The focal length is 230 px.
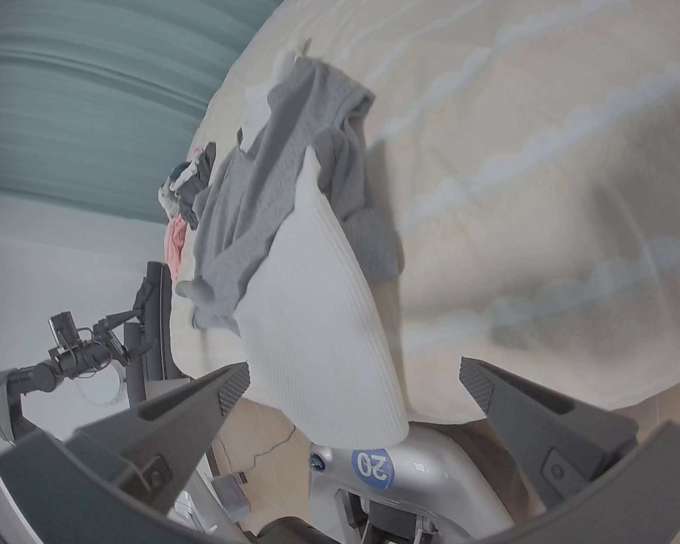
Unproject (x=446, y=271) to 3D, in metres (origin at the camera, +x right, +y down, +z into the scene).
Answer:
(0.063, 0.000, 0.125)

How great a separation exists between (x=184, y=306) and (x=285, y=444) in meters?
0.840

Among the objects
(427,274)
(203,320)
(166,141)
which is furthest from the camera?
(166,141)

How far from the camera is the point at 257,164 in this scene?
0.271m

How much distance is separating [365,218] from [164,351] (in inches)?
96.90

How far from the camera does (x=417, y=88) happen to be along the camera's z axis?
0.135m

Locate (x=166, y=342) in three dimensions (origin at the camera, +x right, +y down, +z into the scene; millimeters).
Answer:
(-1639, 689, 1813)

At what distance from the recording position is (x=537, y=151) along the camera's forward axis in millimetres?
84

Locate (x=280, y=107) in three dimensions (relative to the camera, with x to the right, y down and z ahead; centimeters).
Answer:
(-7.5, -19.9, 23.1)

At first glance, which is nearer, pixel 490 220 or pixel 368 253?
pixel 490 220

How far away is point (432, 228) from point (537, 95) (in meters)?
0.105

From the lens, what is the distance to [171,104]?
1073 mm

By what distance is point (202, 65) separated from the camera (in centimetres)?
92.7

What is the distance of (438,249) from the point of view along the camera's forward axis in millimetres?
129

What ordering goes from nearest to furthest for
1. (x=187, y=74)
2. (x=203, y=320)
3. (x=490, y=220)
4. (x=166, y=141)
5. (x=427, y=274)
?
(x=490, y=220) < (x=427, y=274) < (x=203, y=320) < (x=187, y=74) < (x=166, y=141)

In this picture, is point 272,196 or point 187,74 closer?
point 272,196

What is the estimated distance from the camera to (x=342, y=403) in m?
0.154

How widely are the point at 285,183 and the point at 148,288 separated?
243.5 cm

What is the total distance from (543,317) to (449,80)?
0.535 ft

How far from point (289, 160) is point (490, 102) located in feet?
0.676

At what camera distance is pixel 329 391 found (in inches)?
6.31

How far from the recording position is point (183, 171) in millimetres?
611
